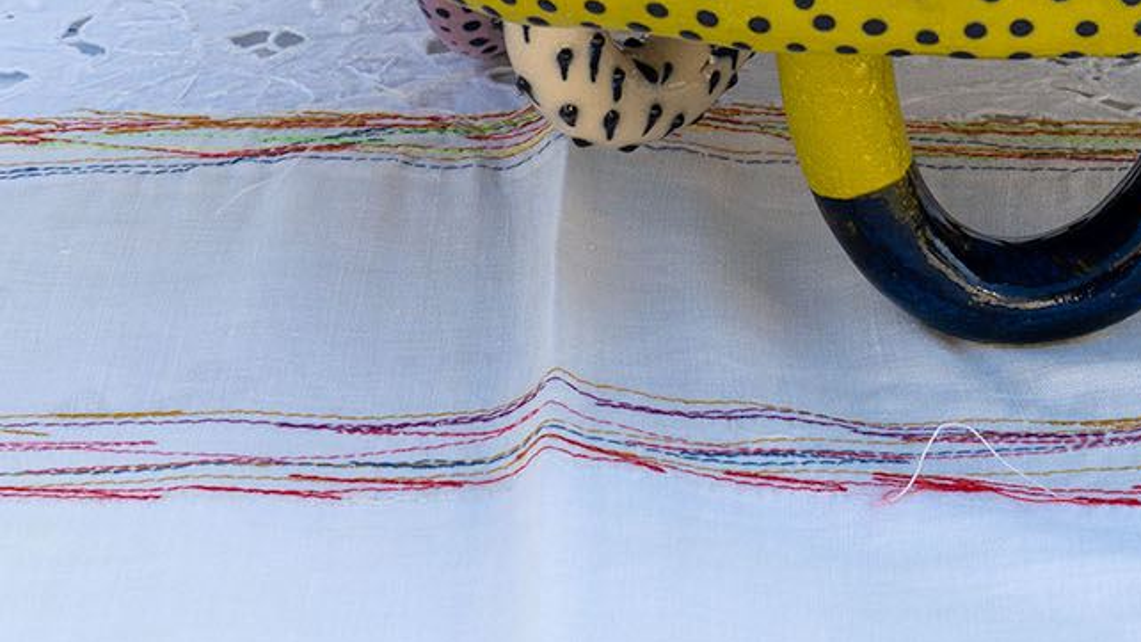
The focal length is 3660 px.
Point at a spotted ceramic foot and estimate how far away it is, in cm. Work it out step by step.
Position in the image: (619, 82)
Opposite edges: (514, 72), (726, 89)
Size in the image = sqrt((726 - 514)^2 + (89 - 72)^2) = 213 px
Actual size: about 4.3 cm
Depth = focal length * actual size / size in the image = 3660 * 4.3 / 213 = 73.9 cm
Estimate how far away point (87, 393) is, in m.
0.73
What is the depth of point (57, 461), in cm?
70.9
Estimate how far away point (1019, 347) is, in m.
0.73
